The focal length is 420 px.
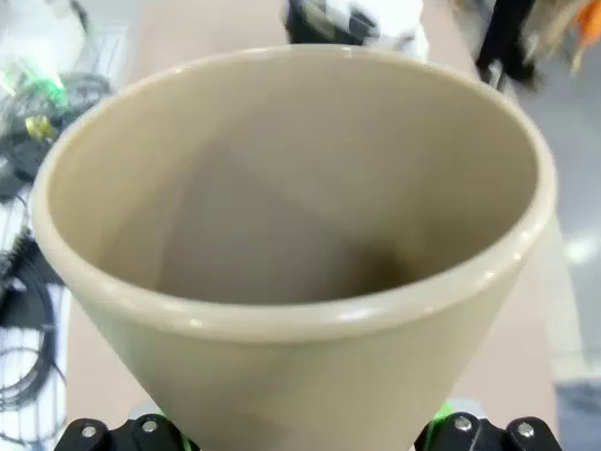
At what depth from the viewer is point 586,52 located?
7.724 feet

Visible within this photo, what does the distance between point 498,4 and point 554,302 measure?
4.355 feet

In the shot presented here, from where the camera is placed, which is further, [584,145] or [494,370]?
[584,145]

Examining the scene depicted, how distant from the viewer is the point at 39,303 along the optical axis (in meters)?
0.50

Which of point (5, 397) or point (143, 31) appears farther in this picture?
point (143, 31)

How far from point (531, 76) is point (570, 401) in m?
1.87

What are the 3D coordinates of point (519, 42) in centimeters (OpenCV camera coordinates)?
(117.1, -99.9, 189.6)

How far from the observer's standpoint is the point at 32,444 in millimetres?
439

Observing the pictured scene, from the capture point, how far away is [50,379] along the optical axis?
480mm

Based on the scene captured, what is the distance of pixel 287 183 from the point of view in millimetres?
121

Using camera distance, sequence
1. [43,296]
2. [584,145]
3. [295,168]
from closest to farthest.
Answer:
[295,168], [43,296], [584,145]

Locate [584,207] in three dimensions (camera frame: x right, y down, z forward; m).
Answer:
(1.388, -0.101, 1.726)

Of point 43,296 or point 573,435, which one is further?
point 573,435

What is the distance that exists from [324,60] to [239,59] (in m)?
0.02

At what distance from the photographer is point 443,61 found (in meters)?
0.65

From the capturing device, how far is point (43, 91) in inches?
24.54

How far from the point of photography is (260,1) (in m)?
0.65

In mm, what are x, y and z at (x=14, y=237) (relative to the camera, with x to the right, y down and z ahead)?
(-444, 15, 545)

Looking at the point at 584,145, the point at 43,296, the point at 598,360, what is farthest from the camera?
the point at 584,145

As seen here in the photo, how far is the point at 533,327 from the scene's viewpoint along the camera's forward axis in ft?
1.60

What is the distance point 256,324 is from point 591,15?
2828 millimetres

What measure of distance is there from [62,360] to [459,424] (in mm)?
557

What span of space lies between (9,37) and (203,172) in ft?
2.47
